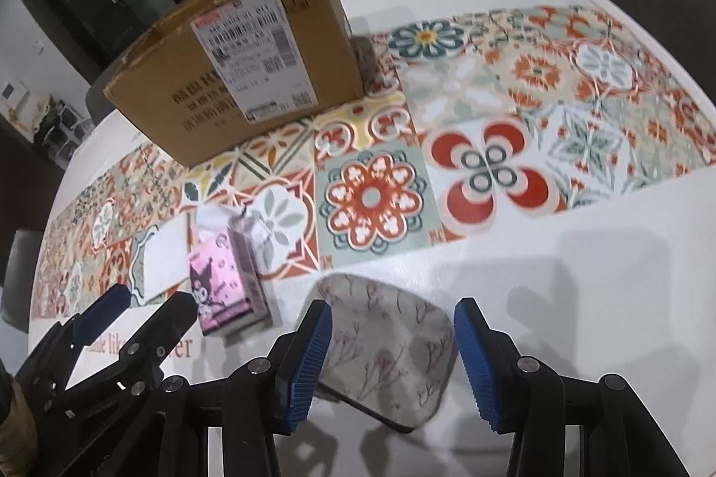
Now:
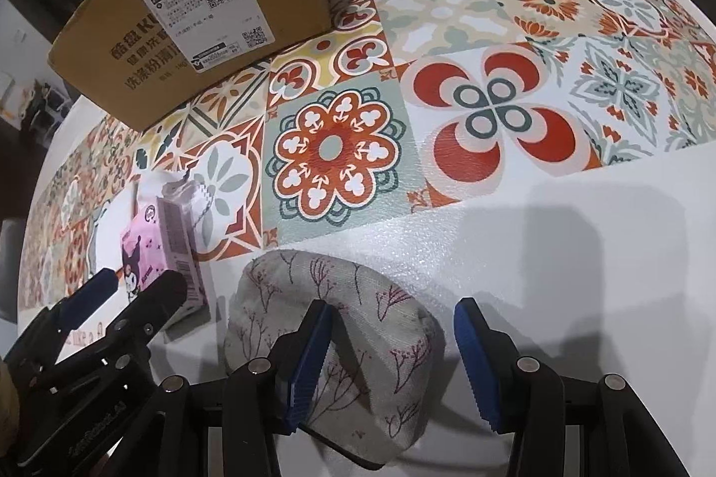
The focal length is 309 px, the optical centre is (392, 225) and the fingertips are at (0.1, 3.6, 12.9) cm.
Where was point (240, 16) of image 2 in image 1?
[292, 82]
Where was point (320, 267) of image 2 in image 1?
[373, 284]
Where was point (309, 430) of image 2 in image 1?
[358, 405]
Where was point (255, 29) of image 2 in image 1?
[302, 93]
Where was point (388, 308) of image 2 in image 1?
[425, 314]
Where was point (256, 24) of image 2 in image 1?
[304, 89]
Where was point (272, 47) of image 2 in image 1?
[314, 108]
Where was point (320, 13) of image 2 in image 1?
[355, 82]
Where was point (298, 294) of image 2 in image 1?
[353, 304]
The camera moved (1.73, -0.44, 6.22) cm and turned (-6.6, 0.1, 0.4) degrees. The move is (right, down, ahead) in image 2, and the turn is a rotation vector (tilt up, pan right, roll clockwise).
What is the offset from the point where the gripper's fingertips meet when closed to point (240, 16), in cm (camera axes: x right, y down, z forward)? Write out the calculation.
Match in image 1: (292, 82)
Lens distortion: too large to triangulate
Depth ~ 16.1 cm
Right of the camera ~ -10.7 cm
Down from the camera ~ -14.7 cm
Offset = (right, down, depth) - fingertips = (-10.7, -14.7, 16.1) - (0.1, 3.6, 12.9) = (-10.8, -18.3, 3.2) cm
Between the fingers? no
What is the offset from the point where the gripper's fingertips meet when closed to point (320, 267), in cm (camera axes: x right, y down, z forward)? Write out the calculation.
Match in image 1: (373, 284)
Lens distortion: small
Without the rotation = (373, 284) rotated by (6.6, -0.1, -0.4) degrees = (373, 248)
Disparity in x = 373 - 320 = 53 px
Pixels from centre = 373 - 392 = -19 px
Depth = (focal length * move right - pixels from centre * move ahead) / disparity = (309 * 1.73 - (-19) * 6.22) / 53 = (534.57 - (-118.18)) / 53 = 652.75 / 53 = 12.3 cm
Right of the camera = (x - centre x) * depth / focal length = (320 - 392) * 12.3 / 309 = -2.9 cm
Down from the camera = (y - centre y) * depth / focal length = (267 - 225) * 12.3 / 309 = 1.7 cm
Offset = (right, down, depth) - fingertips = (-2.9, 1.7, 12.3) - (0.1, 3.6, 12.9) = (-3.0, -1.9, -0.6) cm
Between the fingers? no
